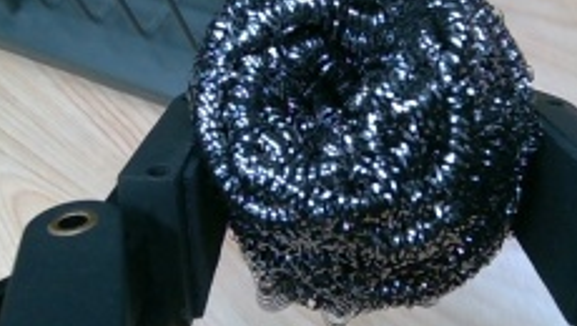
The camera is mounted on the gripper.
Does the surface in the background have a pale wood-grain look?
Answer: Yes, the surface has a pale wood-grain look.
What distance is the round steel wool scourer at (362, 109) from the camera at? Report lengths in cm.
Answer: approx. 7cm
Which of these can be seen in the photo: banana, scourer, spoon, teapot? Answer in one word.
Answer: Scourer
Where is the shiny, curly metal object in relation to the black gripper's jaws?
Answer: It is between the two jaws of the gripper.
